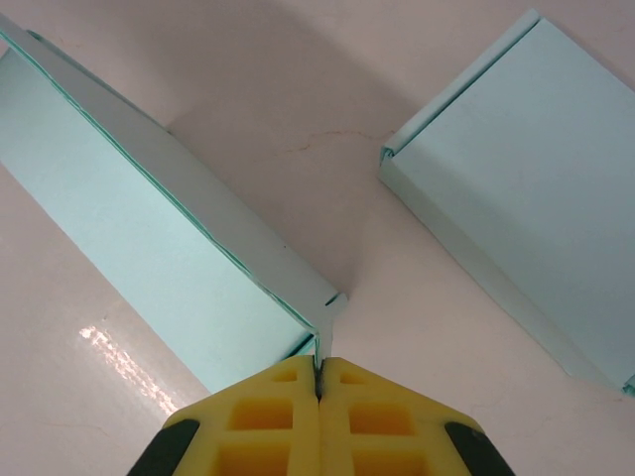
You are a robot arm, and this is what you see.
[request] Now determine: the point at [443, 280] or the box at pixel [149, 230], which is farther from the camera? Tell me briefly.
[reply] The point at [443, 280], it's more distant.
[request] How far back from the lens is the point at [572, 364]? Roughly is fine. Tell me briefly.
[reply] Its depth is about 0.19 m.
[request] Between the point at [448, 374] and the point at [592, 126], which is at greater depth? Tell me briefly.
[reply] I think the point at [448, 374].
[request] Next, the distance between the point at [534, 457] and the box at pixel [149, 230]. Roughly is fine. Tell me briefly.
[reply] About 0.22 m apart.
[request] Could you tell me how far apart the point at [305, 171] and the point at [443, 280] really are? Roughly is fine. Tell me briefly.
[reply] About 0.10 m, straight-line.
[request] From the viewpoint of this shot, is the point at [305, 171] under 0.5 m away? (Y/N)
[reply] Y.
